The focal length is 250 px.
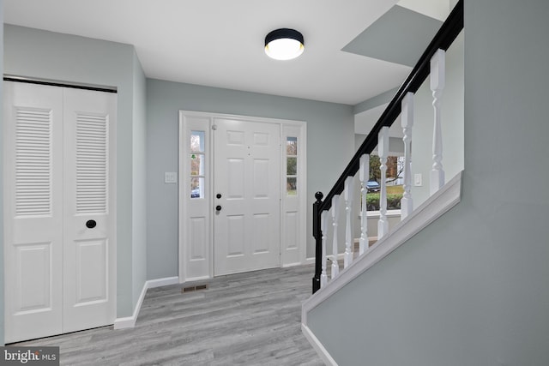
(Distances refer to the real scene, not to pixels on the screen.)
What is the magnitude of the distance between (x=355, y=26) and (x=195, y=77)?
1842mm

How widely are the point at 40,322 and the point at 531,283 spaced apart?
2.98m

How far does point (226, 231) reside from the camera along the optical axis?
3322mm

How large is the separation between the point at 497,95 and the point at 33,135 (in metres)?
2.80

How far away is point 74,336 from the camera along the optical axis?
79.3 inches

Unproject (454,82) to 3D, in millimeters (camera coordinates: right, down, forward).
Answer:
(1542, -861, 2137)

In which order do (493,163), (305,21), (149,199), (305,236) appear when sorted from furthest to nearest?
(305,236), (149,199), (305,21), (493,163)

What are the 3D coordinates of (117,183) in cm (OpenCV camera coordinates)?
(-135, 0, 213)

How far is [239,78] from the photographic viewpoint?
2932mm

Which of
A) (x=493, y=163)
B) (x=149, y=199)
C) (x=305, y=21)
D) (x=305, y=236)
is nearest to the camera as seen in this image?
(x=493, y=163)

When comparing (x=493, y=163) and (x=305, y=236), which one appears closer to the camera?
(x=493, y=163)

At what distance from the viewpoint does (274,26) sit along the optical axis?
194 cm

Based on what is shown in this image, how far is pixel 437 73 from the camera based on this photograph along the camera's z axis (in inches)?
39.0

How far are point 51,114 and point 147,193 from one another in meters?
1.21

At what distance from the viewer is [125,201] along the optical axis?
2.16m

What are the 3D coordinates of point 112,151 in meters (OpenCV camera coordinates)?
(-1.38, -0.27, 2.13)

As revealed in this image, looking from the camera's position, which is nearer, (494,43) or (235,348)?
(494,43)

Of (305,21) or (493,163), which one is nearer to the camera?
(493,163)

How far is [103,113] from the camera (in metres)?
2.11

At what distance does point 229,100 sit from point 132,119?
4.63 feet

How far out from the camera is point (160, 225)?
3006mm

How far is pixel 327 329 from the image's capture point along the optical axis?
173cm

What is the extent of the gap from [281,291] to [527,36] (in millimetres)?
2798
